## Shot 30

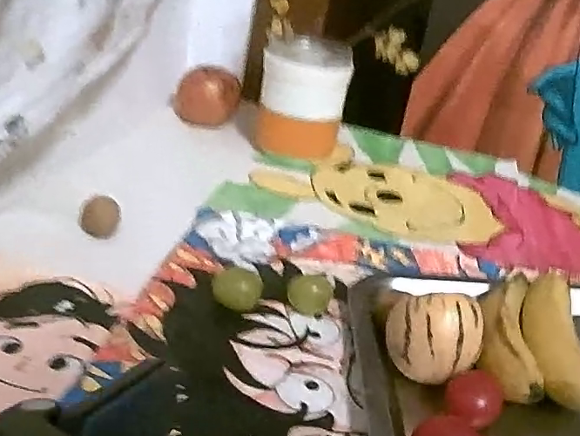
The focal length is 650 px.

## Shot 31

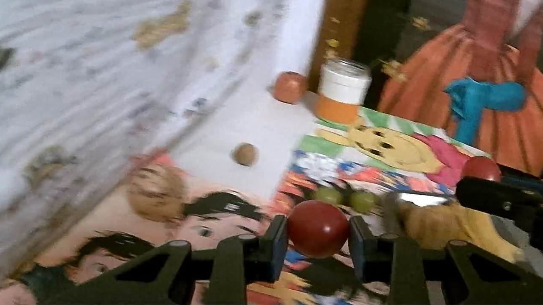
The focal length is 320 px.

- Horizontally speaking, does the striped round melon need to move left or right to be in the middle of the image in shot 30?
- left
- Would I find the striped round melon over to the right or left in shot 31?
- left
